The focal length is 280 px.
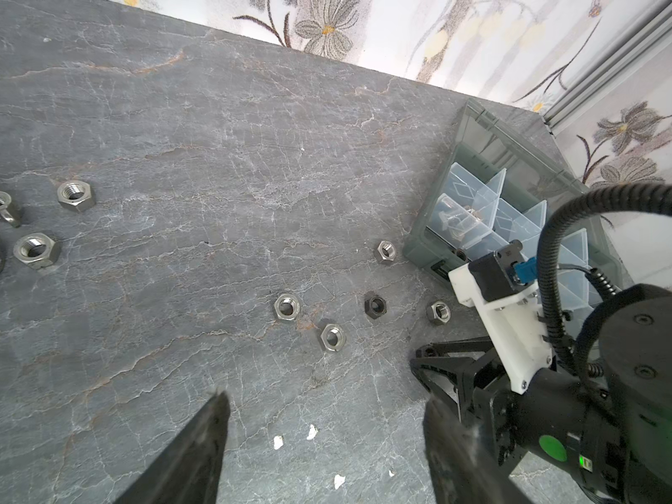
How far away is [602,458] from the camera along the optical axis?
0.170m

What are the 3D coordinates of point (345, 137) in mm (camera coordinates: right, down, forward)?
(14, -155, 406)

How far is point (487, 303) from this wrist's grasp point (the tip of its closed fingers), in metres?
0.162

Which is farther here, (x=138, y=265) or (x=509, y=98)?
(x=509, y=98)

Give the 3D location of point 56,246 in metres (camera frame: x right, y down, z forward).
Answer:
(-0.230, -0.004, 0.222)

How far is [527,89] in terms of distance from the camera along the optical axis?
64.6 cm

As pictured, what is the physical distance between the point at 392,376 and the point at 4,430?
0.297 m

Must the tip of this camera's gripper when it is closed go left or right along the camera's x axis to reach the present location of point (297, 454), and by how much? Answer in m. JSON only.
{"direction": "left", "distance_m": 0.028}

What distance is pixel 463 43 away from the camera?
0.528 m

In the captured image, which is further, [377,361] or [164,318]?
[377,361]

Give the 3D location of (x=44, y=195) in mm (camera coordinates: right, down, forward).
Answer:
(-260, -47, 240)

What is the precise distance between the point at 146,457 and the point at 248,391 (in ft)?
0.257

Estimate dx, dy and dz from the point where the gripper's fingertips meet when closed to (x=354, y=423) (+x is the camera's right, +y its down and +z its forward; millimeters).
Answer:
(21, 96, 164)

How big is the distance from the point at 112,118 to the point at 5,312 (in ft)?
0.648

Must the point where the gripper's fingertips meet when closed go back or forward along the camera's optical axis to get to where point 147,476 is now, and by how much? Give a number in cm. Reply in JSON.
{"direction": "back", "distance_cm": 3.5}

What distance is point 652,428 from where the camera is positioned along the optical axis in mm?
121

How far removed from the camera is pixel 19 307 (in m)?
0.205

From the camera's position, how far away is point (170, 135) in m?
0.307

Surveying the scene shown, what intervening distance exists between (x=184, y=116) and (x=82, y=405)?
283 mm

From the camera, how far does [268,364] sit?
0.251 meters

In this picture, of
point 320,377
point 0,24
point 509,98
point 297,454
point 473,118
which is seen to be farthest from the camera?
point 509,98

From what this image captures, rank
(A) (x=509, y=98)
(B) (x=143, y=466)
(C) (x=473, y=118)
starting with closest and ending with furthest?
(B) (x=143, y=466) → (C) (x=473, y=118) → (A) (x=509, y=98)

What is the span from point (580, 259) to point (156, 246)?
0.507m

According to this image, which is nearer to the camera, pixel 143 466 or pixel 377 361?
pixel 143 466

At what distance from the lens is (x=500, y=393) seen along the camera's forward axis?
19.9cm

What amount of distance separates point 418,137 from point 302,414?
0.413 metres

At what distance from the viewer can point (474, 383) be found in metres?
0.211
